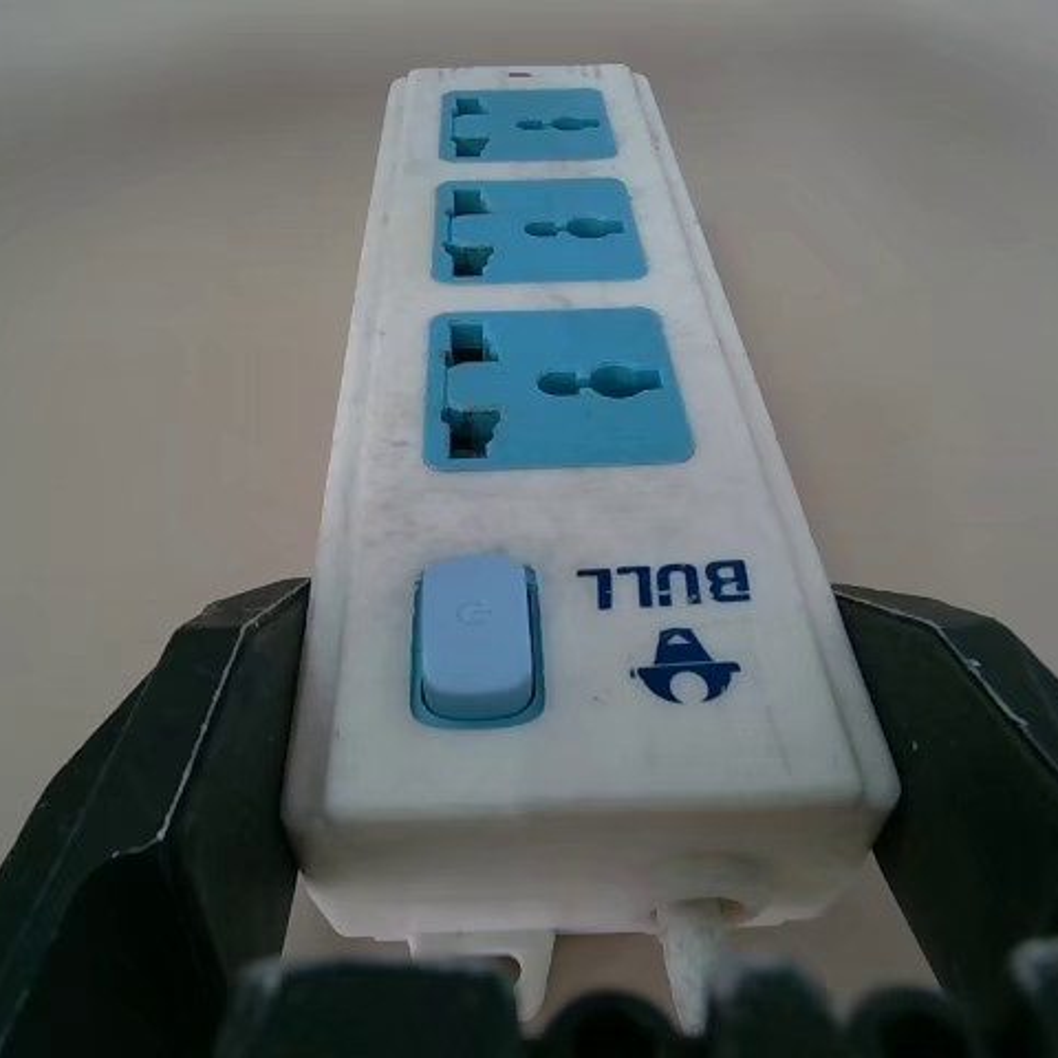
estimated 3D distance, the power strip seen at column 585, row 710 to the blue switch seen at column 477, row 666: 1 centimeter
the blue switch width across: 1 centimeter
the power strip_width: 6 centimeters
